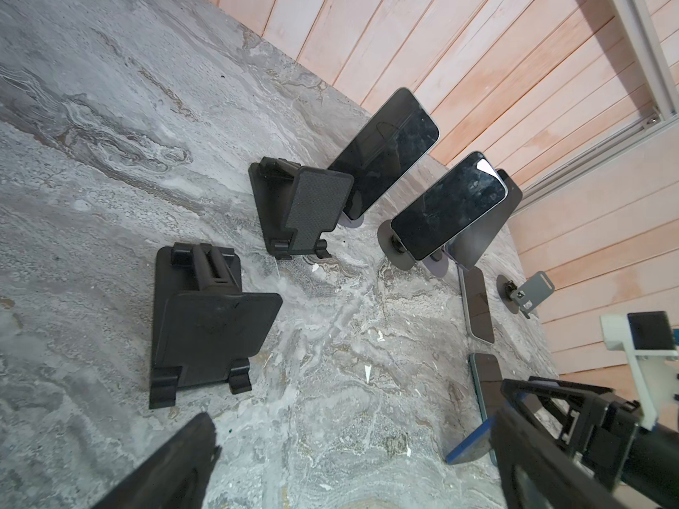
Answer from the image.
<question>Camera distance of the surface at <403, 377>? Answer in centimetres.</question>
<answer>35.7 centimetres</answer>
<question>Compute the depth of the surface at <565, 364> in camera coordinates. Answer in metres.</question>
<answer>0.655 metres</answer>
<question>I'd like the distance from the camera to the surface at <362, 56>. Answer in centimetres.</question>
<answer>53.6 centimetres</answer>
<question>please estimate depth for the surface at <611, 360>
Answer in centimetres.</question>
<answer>59.2 centimetres</answer>
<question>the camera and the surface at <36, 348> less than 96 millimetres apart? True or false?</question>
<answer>False</answer>
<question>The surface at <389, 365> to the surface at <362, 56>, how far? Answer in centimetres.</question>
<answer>50.7 centimetres</answer>
